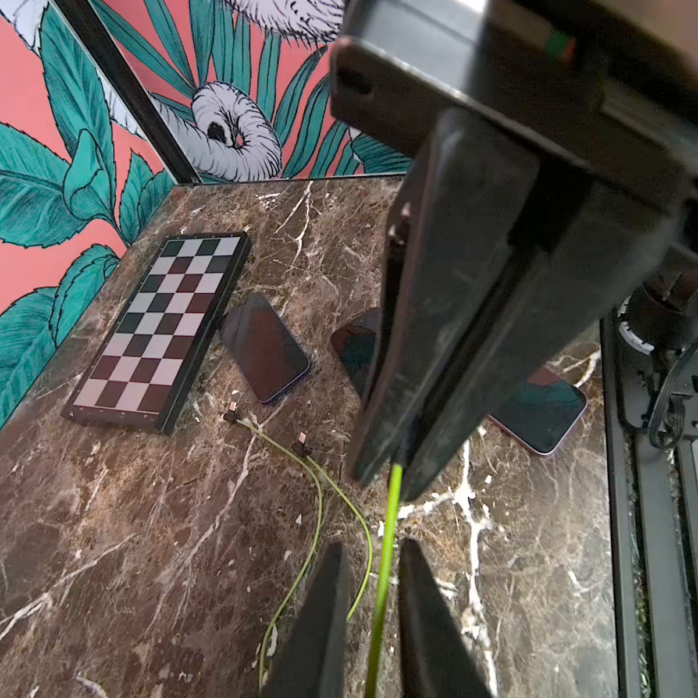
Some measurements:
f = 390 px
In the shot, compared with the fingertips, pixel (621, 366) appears higher.
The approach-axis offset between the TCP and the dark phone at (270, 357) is 34.2 cm.
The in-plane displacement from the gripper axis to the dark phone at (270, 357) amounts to 11.9 cm left and 14.0 cm down.
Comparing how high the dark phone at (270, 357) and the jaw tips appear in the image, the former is higher.
